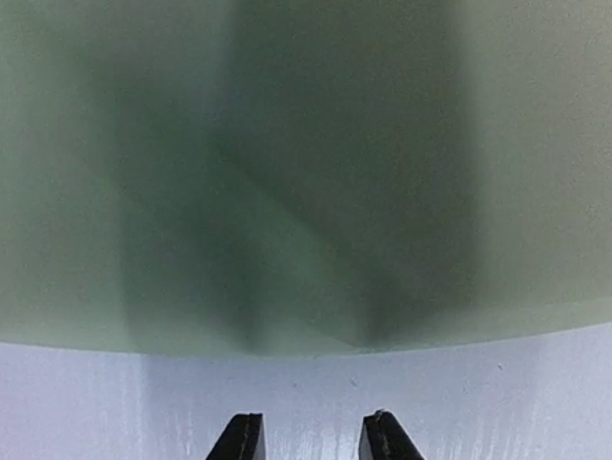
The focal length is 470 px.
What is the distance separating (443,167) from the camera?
0.365 feet

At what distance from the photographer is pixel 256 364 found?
0.398ft

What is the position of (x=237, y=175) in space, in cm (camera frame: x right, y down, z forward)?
(-1.7, -1.3, 11.6)

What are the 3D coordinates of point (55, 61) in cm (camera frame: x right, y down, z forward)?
(-7.2, -4.7, 11.7)

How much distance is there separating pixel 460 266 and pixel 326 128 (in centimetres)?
4.7

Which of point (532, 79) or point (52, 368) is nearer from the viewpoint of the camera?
point (532, 79)

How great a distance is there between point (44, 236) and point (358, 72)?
98 mm

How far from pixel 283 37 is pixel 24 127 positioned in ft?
0.264

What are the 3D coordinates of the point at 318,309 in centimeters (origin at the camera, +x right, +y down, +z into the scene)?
(0.3, 2.0, 11.8)

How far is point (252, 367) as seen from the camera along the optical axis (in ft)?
0.399

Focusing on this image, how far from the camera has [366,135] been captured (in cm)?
11.2

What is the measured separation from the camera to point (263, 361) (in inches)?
4.76

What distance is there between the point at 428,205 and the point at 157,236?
2.73 inches

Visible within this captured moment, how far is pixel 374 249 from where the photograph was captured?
0.115 metres

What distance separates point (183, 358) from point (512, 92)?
11.0 centimetres

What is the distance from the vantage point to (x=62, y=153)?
0.394ft

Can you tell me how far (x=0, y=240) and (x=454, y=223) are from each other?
0.429 ft

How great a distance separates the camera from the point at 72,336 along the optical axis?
126 mm

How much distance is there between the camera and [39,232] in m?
0.124
